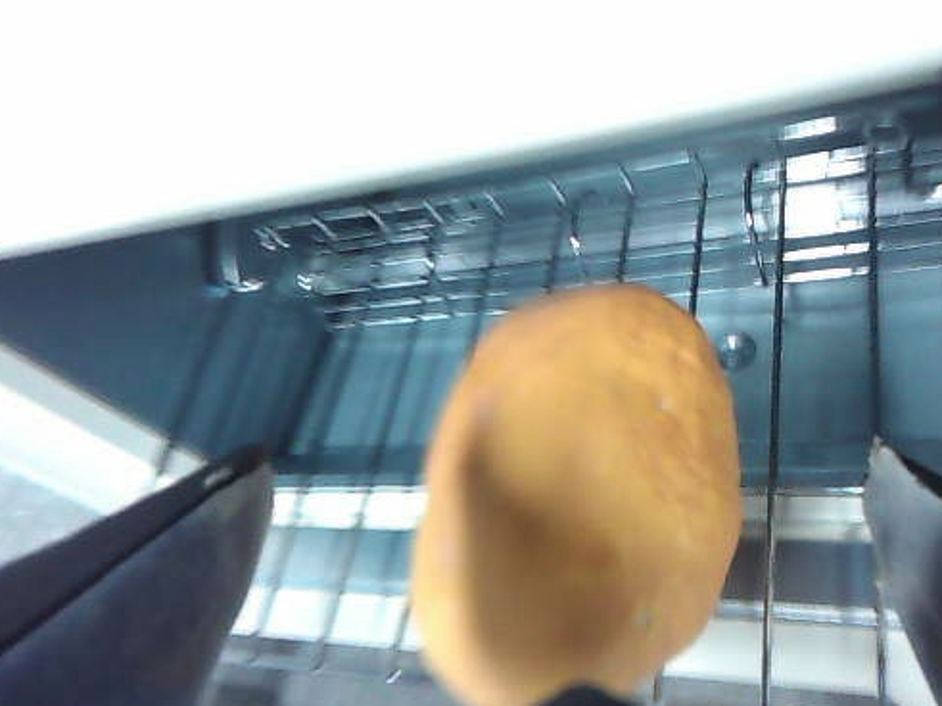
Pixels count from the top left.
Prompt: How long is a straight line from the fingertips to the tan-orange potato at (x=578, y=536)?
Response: roughly 0.012 m

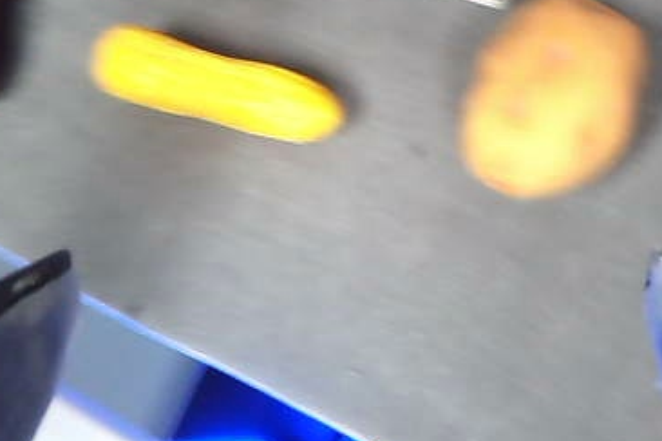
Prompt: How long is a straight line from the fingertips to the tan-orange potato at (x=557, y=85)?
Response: roughly 0.196 m

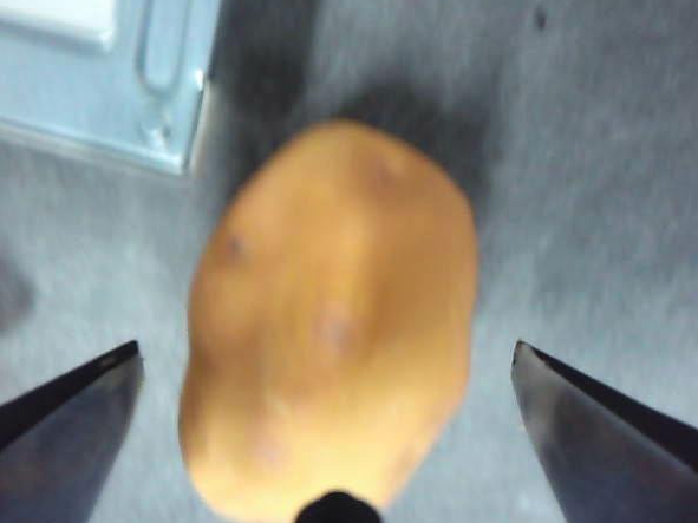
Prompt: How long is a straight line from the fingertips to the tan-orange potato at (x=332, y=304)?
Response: roughly 0.038 m

